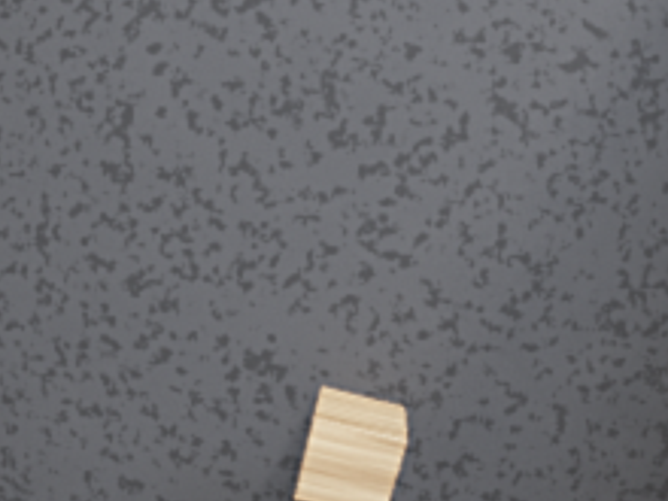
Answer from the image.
**What is the distance between the camera and the cube at (353, 453)?
A: 18.2 centimeters
B: 29.7 centimeters**
A

**Need depth of the surface at (165, 126) from the camera.
A: 20.2 centimeters
B: 12.1 centimeters**
A

**What distance separates the surface at (262, 387) from the camera?
A: 11.0 centimeters
B: 21.1 centimeters
C: 5.8 centimeters
D: 40.3 centimeters**
B

